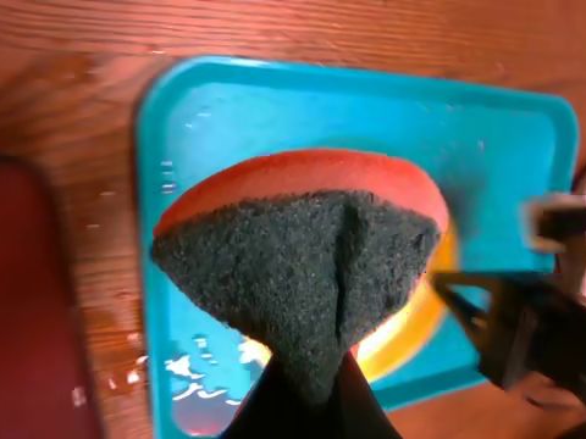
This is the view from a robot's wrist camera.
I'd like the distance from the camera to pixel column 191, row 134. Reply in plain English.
Its depth is about 26.1 cm.
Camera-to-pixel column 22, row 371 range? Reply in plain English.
Depth: 25.5 cm.
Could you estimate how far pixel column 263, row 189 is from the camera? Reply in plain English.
7.0 cm or so.
